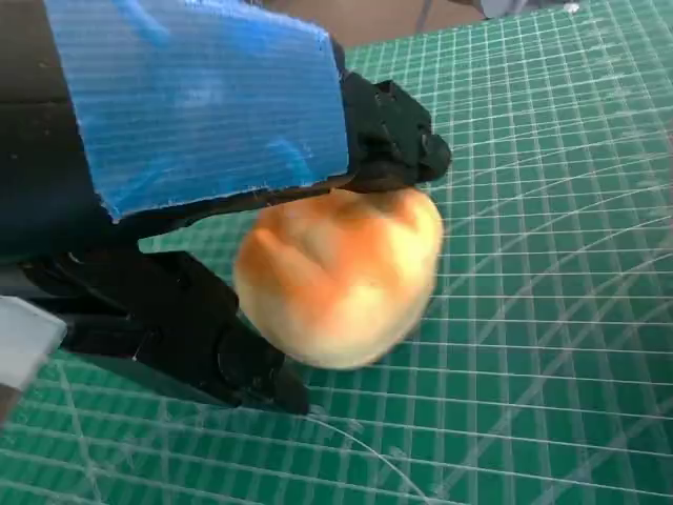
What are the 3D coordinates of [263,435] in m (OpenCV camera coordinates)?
(-0.025, 0.062, 0.142)

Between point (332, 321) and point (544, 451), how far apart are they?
0.229 ft

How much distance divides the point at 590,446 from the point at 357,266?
3.21 inches

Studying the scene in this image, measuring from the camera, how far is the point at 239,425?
14.6cm

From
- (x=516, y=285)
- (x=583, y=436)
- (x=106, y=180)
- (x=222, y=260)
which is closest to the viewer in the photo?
(x=106, y=180)

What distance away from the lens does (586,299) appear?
138mm

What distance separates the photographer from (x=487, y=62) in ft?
0.796

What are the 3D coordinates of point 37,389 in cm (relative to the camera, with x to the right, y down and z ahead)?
(-13.5, 6.1, 18.5)

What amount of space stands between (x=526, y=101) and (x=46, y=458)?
269mm

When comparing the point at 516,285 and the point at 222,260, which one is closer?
the point at 516,285

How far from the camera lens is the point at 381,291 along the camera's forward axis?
12.3 centimetres

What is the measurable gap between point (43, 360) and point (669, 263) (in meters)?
0.261

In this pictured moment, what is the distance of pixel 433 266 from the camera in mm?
137

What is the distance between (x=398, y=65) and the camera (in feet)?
0.889

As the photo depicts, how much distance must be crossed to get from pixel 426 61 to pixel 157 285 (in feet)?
0.800

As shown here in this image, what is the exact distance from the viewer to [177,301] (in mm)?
82

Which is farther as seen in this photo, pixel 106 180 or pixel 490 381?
pixel 490 381

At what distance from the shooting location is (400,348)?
14.7 cm

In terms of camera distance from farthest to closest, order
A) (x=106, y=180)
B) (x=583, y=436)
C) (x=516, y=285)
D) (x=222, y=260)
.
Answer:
1. (x=222, y=260)
2. (x=516, y=285)
3. (x=583, y=436)
4. (x=106, y=180)

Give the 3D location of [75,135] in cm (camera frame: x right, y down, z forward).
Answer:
(-3.1, -1.4, 4.8)

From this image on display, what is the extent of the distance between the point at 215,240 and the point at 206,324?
0.428 ft

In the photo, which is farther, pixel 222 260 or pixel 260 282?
pixel 222 260

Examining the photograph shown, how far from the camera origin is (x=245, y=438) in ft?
0.468
